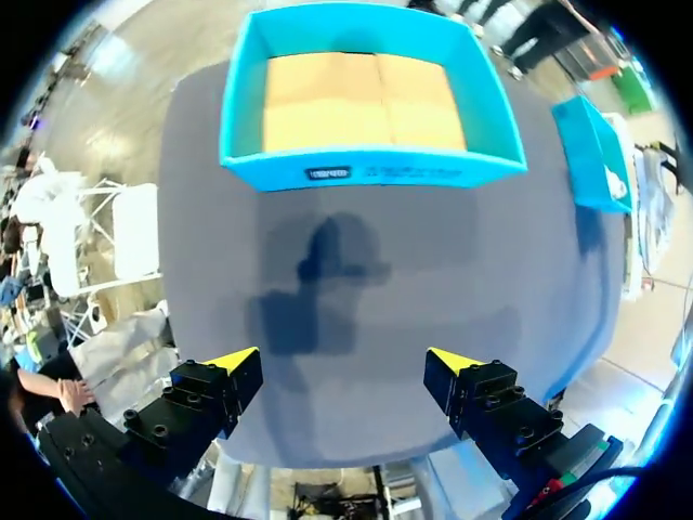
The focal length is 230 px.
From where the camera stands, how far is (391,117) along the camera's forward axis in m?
0.325

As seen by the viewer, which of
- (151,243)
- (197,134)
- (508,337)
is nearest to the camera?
(197,134)

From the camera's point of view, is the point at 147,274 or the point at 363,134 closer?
the point at 363,134

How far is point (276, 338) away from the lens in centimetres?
36.3

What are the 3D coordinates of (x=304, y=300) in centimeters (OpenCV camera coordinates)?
(-6.3, 5.6, 35.8)

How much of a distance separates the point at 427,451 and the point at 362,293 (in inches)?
18.89

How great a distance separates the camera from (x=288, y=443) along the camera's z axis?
0.393m

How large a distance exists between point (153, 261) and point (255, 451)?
78.6 cm

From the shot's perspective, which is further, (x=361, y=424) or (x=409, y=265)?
(x=361, y=424)

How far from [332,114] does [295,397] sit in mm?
510

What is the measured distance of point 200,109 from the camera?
0.994 ft

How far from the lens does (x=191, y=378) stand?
0.199 feet

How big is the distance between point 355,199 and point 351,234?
0.179 feet

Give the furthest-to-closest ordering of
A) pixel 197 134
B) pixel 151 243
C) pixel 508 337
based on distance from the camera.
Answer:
pixel 151 243
pixel 508 337
pixel 197 134

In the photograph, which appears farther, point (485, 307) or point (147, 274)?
point (147, 274)

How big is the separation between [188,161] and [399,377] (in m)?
0.559

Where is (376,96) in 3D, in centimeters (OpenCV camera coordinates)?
(5.5, -29.4, 31.8)

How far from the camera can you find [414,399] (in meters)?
0.393

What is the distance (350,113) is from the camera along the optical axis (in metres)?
0.321

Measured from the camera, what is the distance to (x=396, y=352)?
0.378 meters

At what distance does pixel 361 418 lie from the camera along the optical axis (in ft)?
1.284

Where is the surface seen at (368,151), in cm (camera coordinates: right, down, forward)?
(2.3, -11.1, 20.2)

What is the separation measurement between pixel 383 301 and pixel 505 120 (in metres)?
0.346
